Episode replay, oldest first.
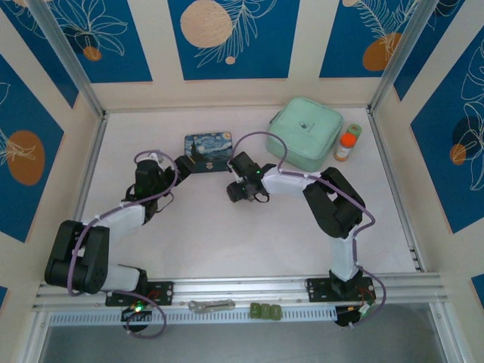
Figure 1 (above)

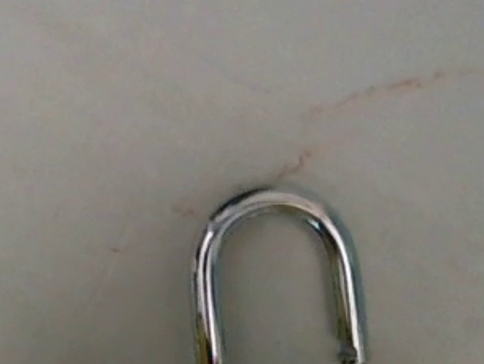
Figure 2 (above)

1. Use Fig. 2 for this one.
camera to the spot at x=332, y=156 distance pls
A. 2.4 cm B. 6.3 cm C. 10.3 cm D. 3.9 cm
C. 10.3 cm
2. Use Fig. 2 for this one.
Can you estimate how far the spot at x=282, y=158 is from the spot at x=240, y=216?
1.1 cm.
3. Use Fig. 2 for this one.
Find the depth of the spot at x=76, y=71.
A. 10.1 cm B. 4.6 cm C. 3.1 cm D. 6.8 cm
A. 10.1 cm
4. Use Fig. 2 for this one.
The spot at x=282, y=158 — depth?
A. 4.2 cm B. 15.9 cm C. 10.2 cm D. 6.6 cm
C. 10.2 cm
